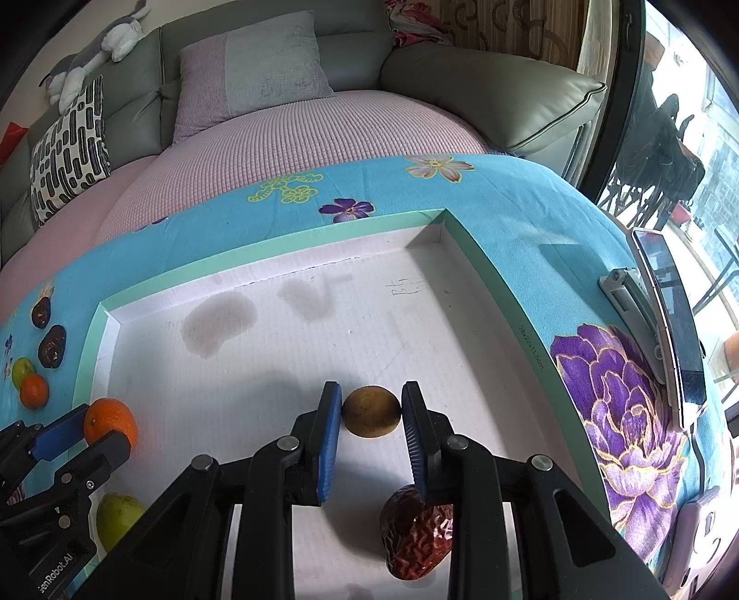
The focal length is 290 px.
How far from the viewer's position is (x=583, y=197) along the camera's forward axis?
266 millimetres

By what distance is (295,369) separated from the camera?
0.16m

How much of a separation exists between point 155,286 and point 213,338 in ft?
0.23

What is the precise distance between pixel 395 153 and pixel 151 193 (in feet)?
1.27

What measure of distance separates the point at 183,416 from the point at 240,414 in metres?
0.04

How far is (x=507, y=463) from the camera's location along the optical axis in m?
0.07

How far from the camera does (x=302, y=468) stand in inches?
2.94

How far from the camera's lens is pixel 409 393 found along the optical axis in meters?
0.11

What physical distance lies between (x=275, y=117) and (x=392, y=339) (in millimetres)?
518

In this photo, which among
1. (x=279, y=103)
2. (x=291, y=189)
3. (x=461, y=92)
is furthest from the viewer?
(x=279, y=103)

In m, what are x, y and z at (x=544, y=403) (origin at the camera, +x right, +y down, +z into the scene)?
(0.094, 0.046, 0.125)

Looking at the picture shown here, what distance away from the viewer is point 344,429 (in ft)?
0.45

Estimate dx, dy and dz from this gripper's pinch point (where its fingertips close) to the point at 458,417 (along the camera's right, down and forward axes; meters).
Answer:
(0.046, 0.016, 0.007)

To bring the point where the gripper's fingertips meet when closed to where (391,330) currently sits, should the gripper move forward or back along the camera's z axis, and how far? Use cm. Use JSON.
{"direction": "forward", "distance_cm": 4.0}

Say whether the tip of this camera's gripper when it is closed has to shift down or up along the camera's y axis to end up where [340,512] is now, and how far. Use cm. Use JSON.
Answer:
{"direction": "down", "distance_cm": 5.7}

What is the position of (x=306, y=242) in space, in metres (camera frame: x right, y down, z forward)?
(-0.042, -0.051, 0.185)

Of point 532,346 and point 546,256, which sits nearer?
point 532,346

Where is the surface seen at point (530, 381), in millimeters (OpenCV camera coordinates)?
(91, 36, 136)

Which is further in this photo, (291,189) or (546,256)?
(291,189)

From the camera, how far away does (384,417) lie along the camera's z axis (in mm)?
119

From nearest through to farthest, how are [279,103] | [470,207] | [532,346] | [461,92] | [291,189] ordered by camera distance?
[532,346] → [470,207] → [291,189] → [461,92] → [279,103]

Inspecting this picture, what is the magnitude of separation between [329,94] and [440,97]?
26.2cm

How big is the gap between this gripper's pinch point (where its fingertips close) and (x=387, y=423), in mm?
16

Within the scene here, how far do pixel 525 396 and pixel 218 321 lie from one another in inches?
7.90

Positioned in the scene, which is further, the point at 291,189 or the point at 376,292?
the point at 291,189

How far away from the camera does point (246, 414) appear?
14.1cm

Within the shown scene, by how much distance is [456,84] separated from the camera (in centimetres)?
40.7
